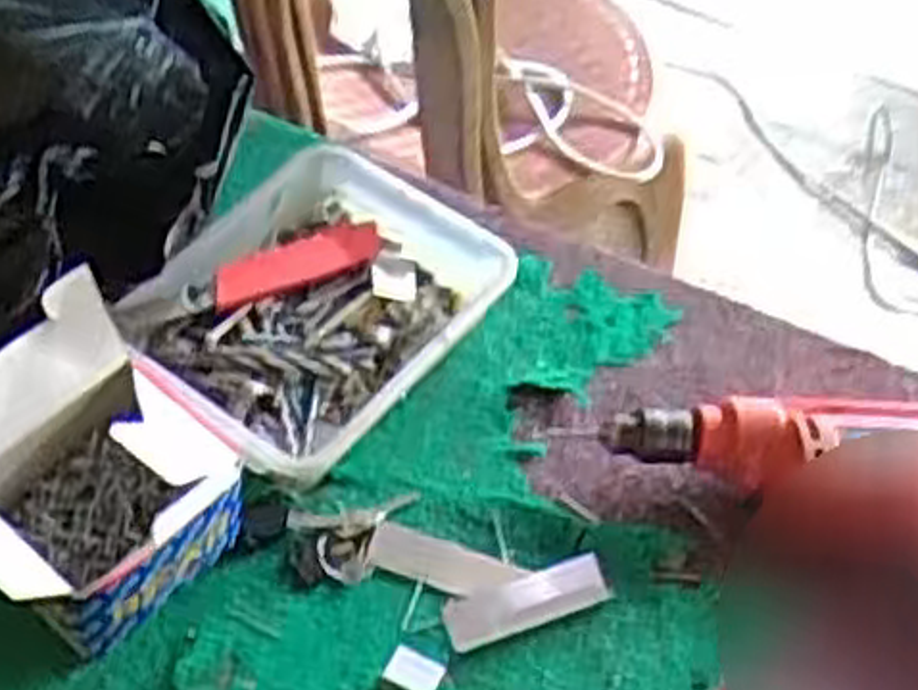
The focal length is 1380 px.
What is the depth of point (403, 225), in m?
0.821
